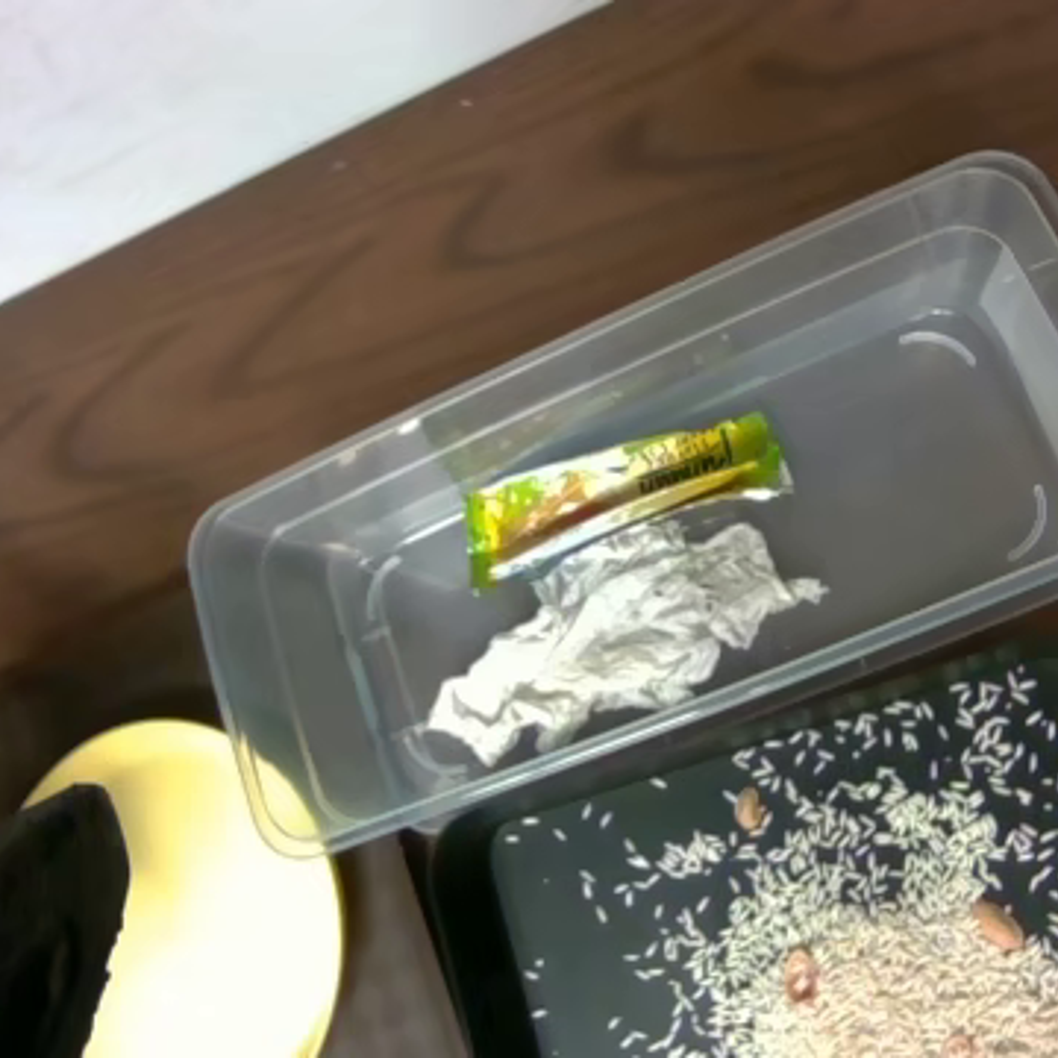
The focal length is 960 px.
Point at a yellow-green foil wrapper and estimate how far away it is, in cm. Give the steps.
Position in the image: (562, 504)
Edges: (467, 542), (777, 441)
Size in the image = √((777 − 467)² + (542 − 441)²) = 326 px
Actual size ≈ 13.4 cm
Depth = focal length × actual size / size in the image = 960 × 13.4 / 326 = 39.5 cm
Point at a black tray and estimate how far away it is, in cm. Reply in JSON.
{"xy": [483, 909], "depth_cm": 39.9}
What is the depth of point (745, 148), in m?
0.43
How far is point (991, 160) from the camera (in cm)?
31.3
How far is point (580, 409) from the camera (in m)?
0.40
